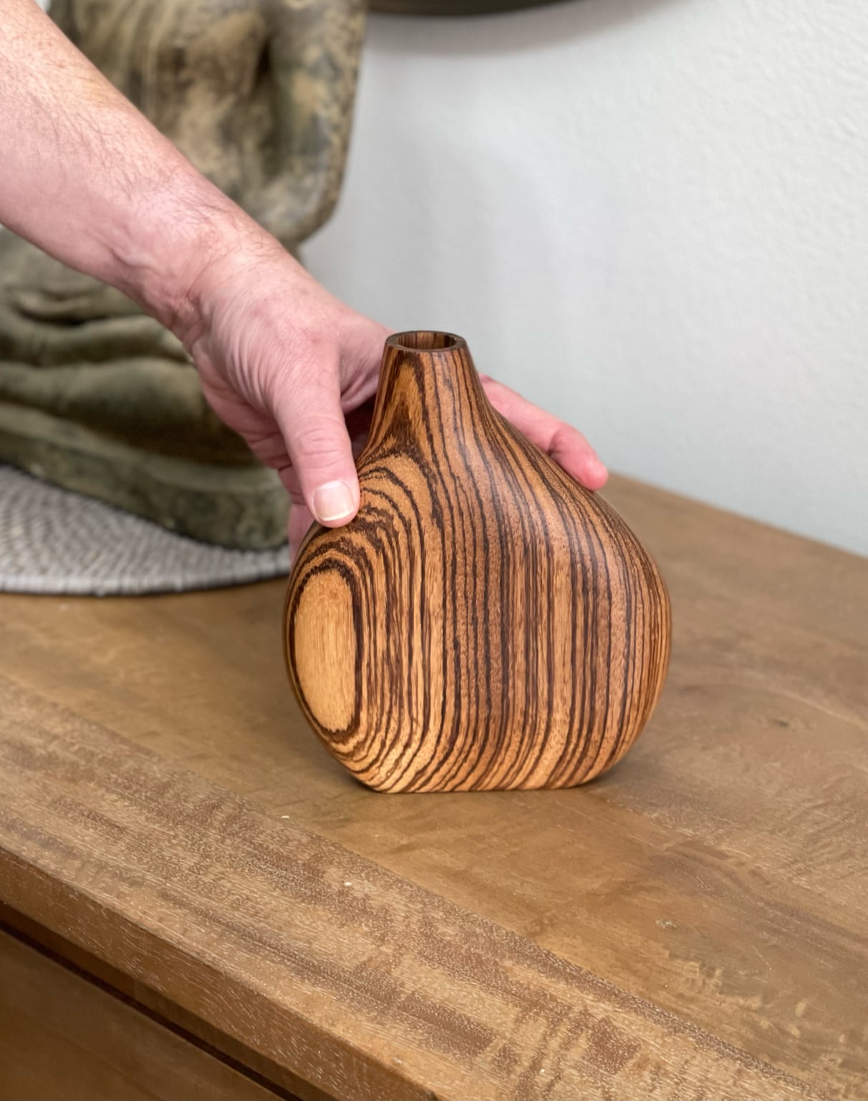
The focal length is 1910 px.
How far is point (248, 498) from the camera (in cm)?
101.1
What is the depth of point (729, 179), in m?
1.067
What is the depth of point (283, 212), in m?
1.053
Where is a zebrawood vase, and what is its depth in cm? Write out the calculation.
Location: (470, 600)
Endpoints: (394, 336), (523, 785)
Span in the image = √((523 − 394)² + (785 − 336)²) = 467 px
Real span ≈ 18.0 cm
Depth = focal length × real span / span in the image = 1910 × 18.0 / 467 = 73.6 cm
